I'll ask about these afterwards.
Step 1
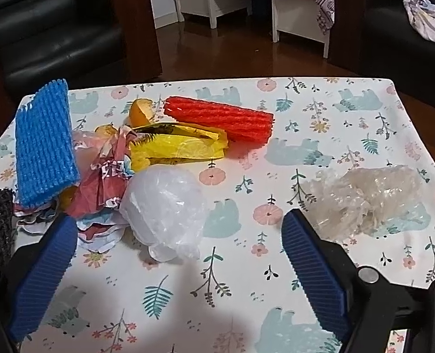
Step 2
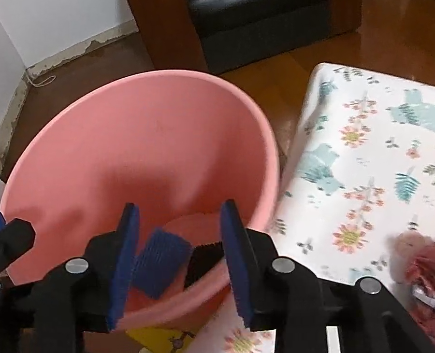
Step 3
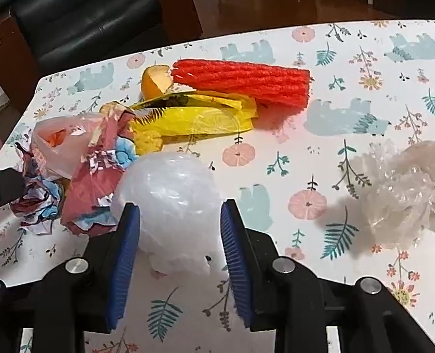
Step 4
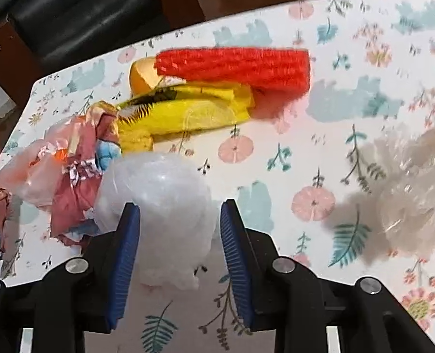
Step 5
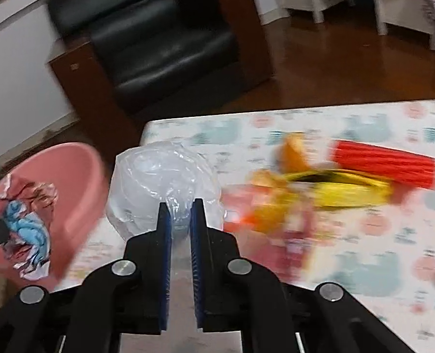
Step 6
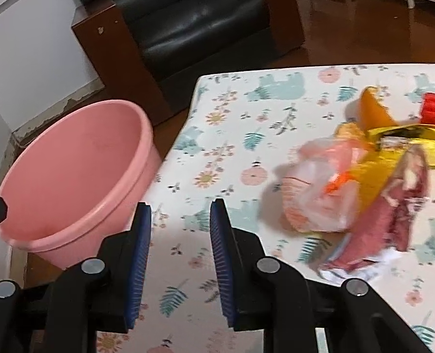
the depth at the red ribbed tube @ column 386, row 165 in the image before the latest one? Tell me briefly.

Roughly 20.0cm from the viewpoint.

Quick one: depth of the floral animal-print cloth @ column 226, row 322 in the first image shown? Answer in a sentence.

It's roughly 16.9cm from the lens.

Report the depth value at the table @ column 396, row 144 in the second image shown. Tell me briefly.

Close to 20.2cm.

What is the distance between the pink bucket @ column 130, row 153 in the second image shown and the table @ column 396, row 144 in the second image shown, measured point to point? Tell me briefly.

Just about 26.1cm.

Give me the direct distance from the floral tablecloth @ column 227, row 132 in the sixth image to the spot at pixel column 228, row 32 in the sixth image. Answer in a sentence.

It's about 88.8cm.

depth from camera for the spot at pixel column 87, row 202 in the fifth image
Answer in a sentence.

The spot at pixel column 87, row 202 in the fifth image sits about 29.1cm away.

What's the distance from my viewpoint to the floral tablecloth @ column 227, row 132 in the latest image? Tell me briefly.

About 30.2cm from the camera.

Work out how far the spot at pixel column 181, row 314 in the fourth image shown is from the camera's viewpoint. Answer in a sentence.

The spot at pixel column 181, row 314 in the fourth image shown sits about 13.8cm away.

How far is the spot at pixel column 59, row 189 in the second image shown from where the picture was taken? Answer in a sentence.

Its depth is about 26.3cm.

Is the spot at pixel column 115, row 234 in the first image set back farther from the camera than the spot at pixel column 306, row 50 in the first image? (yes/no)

no

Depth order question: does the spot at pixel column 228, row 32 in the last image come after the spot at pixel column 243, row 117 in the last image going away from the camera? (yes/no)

yes

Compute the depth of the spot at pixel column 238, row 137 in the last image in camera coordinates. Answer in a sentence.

The camera is 29.3cm from the spot at pixel column 238, row 137 in the last image.

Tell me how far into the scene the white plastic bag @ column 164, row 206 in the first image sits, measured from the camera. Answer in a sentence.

The white plastic bag @ column 164, row 206 in the first image sits about 17.9cm away.

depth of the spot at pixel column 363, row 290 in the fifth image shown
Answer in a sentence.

The depth is 18.7cm.

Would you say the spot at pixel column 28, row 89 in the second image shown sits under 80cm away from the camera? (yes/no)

no

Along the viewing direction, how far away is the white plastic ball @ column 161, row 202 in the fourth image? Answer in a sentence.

I'd say 12.6cm.

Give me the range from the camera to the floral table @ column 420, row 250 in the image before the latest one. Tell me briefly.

Somewhere near 18.8cm.

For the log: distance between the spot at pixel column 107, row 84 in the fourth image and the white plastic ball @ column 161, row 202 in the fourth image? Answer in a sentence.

They're about 20.5cm apart.

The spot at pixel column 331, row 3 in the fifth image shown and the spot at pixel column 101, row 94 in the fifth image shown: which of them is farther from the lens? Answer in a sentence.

My answer is the spot at pixel column 331, row 3 in the fifth image shown.

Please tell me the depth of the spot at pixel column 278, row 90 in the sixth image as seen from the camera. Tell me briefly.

Estimated at 31.2cm.

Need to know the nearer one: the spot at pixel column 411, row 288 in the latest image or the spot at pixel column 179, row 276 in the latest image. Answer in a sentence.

The spot at pixel column 411, row 288 in the latest image is the nearer one.

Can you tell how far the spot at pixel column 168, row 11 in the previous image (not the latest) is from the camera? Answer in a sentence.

It's about 134.6cm away.

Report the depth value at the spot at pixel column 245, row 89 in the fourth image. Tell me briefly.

17.4cm from the camera.

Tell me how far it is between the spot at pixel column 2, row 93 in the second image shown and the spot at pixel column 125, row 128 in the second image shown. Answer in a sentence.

The distance is about 137.1cm.

